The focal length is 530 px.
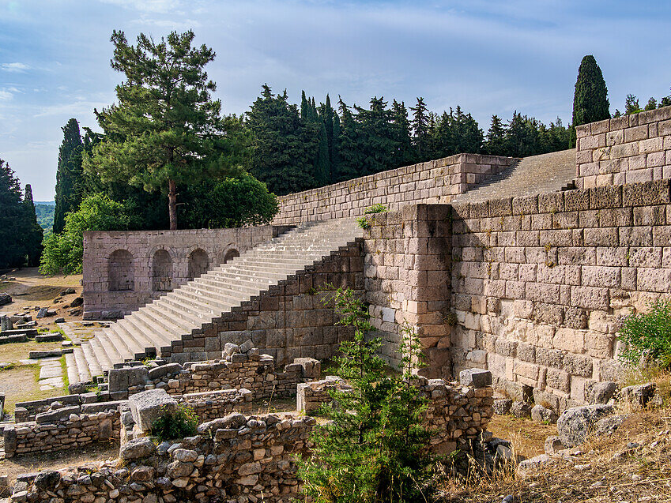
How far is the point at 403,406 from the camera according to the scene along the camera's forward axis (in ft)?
15.5

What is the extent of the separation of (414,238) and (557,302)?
297 centimetres

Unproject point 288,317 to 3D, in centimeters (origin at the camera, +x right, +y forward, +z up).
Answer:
(-98, 1139, -139)

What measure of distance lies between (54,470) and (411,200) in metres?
12.8

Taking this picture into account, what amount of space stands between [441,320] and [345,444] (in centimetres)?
535

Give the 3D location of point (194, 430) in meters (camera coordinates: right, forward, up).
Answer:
(-1.59, 6.10, -2.02)

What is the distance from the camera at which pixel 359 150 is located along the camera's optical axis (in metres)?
36.1

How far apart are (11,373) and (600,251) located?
524 inches

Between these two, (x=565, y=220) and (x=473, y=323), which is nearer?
(x=565, y=220)

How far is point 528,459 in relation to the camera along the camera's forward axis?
5162 millimetres

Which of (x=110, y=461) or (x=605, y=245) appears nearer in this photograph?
(x=110, y=461)

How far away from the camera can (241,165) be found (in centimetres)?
2512

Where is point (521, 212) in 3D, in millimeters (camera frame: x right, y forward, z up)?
(2909, 8210, 620)

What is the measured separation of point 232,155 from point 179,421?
19835 millimetres

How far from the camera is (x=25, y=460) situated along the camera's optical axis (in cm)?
768

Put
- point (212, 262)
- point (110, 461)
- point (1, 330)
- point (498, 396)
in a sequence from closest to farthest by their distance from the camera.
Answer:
point (110, 461), point (498, 396), point (1, 330), point (212, 262)

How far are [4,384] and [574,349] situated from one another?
11776mm

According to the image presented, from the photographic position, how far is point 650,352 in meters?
5.89

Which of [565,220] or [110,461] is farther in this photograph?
[565,220]

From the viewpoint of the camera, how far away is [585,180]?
957 centimetres

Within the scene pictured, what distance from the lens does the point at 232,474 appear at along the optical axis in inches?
222

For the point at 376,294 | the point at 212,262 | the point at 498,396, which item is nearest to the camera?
the point at 498,396

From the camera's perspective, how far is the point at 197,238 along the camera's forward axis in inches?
907
